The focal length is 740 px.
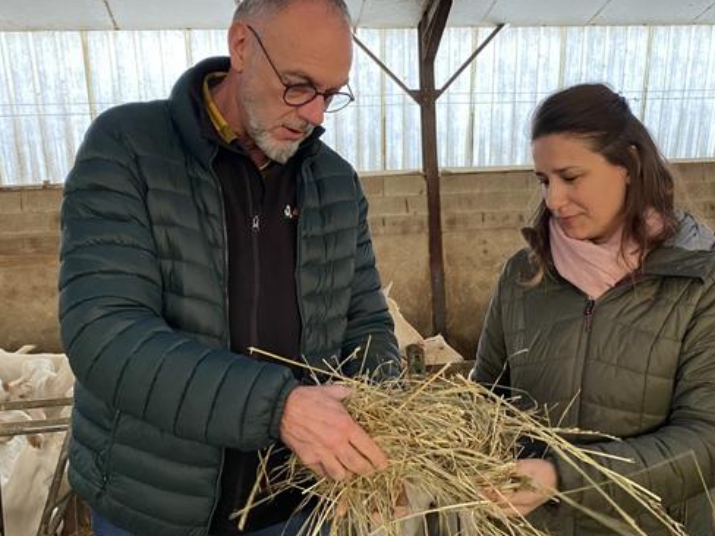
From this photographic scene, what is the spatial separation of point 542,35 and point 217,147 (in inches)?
291

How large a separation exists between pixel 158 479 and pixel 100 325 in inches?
15.2

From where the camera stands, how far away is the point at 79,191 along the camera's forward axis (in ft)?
5.10

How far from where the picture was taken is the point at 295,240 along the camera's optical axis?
5.81 ft

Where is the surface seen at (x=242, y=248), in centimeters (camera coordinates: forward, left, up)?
(169, 26, 4)

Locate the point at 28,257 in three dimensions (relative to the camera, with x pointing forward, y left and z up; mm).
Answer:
(7958, 3403, 115)

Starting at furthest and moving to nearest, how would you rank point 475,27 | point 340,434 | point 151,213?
point 475,27 → point 151,213 → point 340,434

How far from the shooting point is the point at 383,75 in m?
8.21

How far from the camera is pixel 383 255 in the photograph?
8200 millimetres

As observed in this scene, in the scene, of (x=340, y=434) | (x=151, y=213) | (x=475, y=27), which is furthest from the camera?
(x=475, y=27)

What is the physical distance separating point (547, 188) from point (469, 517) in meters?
0.78

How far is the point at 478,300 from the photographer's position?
8.37 meters

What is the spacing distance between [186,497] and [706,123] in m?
9.09

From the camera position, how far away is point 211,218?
1.63m

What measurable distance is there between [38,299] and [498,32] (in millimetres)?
5566

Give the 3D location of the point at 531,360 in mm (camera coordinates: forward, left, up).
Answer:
(1778, -420, -225)

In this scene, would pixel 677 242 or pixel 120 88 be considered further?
pixel 120 88

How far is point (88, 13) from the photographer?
6598 millimetres

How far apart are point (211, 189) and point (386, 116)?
7001 mm

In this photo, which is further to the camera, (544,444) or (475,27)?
(475,27)

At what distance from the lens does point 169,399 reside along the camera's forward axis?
136 cm

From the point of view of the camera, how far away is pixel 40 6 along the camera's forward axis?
641cm
